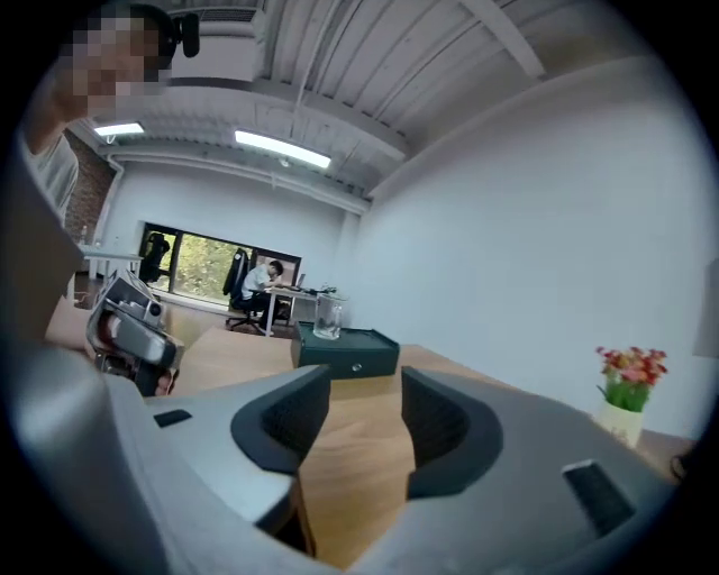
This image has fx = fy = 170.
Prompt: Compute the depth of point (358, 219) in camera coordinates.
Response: 3.24m

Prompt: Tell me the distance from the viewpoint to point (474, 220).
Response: 1.05m

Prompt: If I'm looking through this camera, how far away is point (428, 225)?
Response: 1.48m

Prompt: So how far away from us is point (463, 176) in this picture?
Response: 1.14m

